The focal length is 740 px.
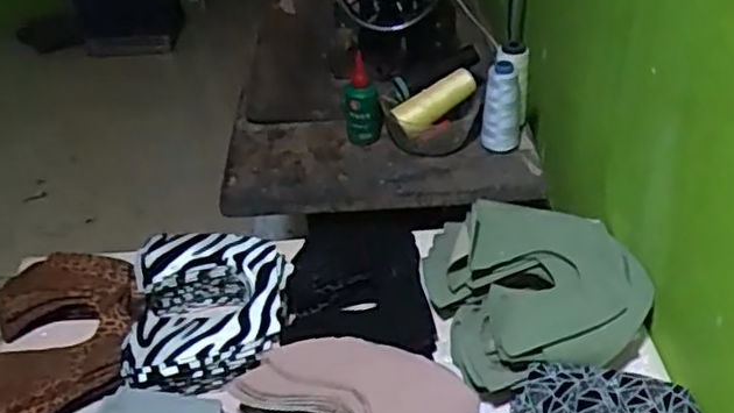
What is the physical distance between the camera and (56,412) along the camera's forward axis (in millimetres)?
630

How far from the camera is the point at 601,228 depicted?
0.684 metres

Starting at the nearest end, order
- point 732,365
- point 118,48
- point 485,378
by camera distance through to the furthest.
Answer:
point 732,365 → point 485,378 → point 118,48

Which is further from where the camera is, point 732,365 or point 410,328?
point 410,328

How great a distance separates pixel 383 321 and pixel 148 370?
0.678 ft

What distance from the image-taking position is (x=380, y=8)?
962mm

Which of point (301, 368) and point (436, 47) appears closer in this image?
point (301, 368)

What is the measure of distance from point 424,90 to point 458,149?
85mm

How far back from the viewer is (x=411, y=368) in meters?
0.588

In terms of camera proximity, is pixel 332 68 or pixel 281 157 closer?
pixel 281 157

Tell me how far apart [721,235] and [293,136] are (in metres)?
0.581

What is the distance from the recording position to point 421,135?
901 mm

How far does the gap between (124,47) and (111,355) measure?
7.069 ft

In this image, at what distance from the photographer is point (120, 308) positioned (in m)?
0.694

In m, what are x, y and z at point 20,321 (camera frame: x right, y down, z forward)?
(-0.324, 0.108, 0.713)

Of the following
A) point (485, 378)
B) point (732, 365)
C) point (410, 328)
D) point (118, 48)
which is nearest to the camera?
point (732, 365)

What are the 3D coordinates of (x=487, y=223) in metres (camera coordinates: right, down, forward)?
(0.113, 0.016, 0.687)

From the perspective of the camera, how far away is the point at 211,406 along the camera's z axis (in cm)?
61.2

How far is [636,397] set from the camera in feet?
1.908

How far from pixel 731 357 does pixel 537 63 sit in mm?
551

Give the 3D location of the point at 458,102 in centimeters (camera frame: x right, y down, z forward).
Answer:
(11.5, -13.1, 92.6)

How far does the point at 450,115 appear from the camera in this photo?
91.5 cm

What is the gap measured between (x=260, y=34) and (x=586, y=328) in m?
0.727
